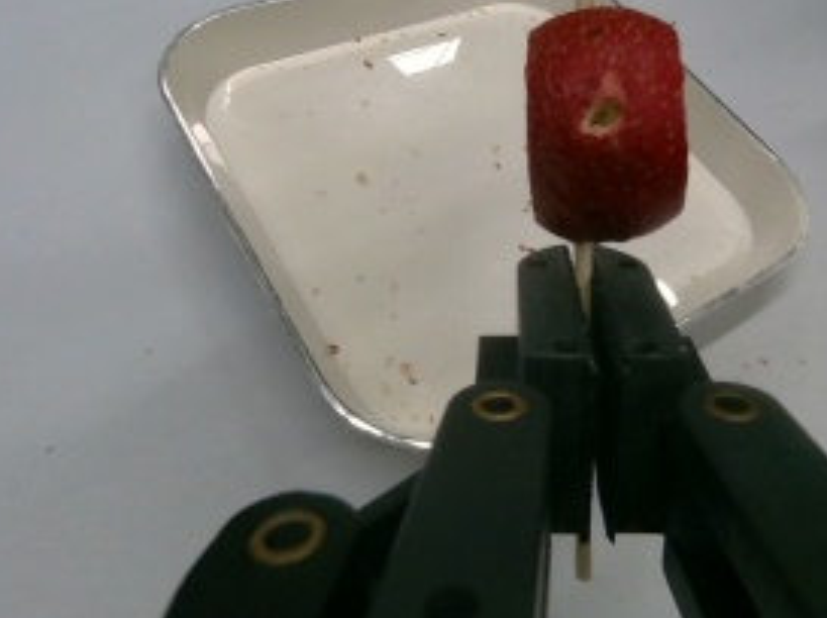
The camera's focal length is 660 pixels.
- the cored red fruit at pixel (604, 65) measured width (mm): 19
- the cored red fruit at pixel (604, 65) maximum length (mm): 28
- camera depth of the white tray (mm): 207
